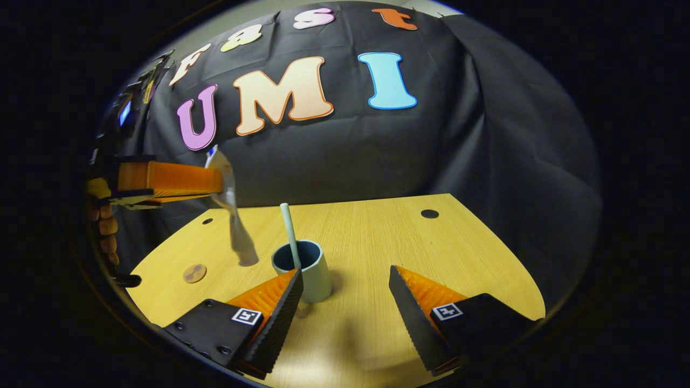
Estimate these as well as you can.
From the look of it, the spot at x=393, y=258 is 0.31 metres from the camera.
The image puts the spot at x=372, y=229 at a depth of 0.42 metres.
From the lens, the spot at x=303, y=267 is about 0.26 metres away.
